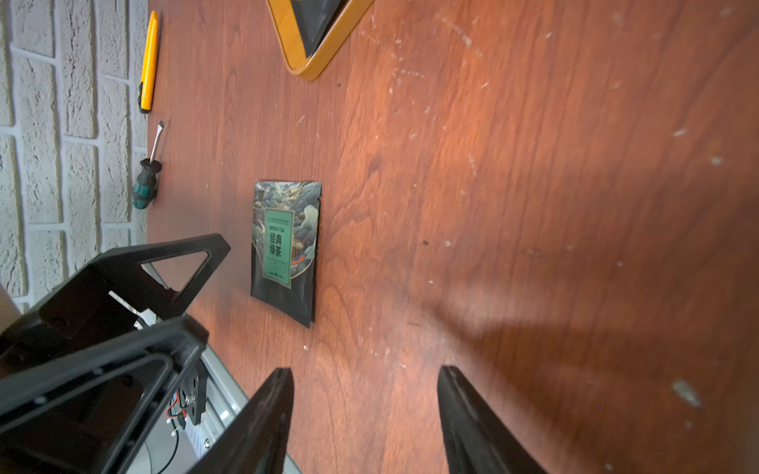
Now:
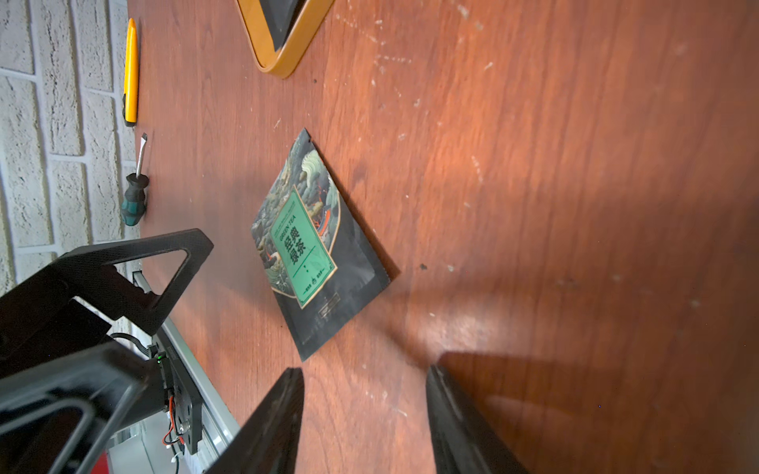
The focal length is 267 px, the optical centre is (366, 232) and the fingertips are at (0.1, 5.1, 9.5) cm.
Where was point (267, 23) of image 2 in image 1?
[300, 33]
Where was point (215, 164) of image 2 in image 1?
[236, 153]
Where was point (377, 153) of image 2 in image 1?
[391, 149]
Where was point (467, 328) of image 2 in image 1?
[458, 292]
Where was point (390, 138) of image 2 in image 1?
[403, 137]
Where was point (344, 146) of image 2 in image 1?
[363, 142]
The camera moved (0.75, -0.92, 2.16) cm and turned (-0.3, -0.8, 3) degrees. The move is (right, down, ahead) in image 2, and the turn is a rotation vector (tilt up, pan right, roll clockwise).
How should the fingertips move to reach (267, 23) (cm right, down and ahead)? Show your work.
Same point in image 1: (300, 33)
Lens distortion: small
Corrected for the turn = (300, 33) rotated by (0.3, 0.8, -3) degrees = (293, 35)
Shift in x = 293 − 267 = 26 px
Pixels from centre = 293 − 366 = -73 px
Depth = (focal length × move right − pixels from centre × move ahead) / shift = (267 × 0.75 − (-73) × 2.16) / 26 = (200.25 − (-157.68)) / 26 = 357.93 / 26 = 13.8 cm
Right of the camera ≈ -5.1 cm
Down from the camera ≈ -10.1 cm
Offset = (right, down, depth) − fingertips = (-5.1, -10.1, 13.8) − (0.1, 5.1, 9.5) = (-5.2, -15.2, 4.3) cm
Between the fingers? no
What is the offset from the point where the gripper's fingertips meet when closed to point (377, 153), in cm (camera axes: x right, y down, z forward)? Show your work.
Same point in image 1: (391, 149)
Lens distortion: small
Corrected for the turn = (391, 149) rotated by (0.3, 0.8, -3) degrees = (390, 146)
Shift in x = 390 − 377 = 13 px
Pixels from centre = 390 − 366 = 24 px
Depth = (focal length × move right − pixels from centre × move ahead) / shift = (267 × 0.75 − 24 × 2.16) / 13 = (200.25 − 51.84) / 13 = 148.41 / 13 = 11.4 cm
Right of the camera ≈ 0.5 cm
Down from the camera ≈ -3.2 cm
Offset = (right, down, depth) − fingertips = (0.5, -3.2, 11.4) − (0.1, 5.1, 9.5) = (0.4, -8.3, 1.9) cm
Between the fingers? no
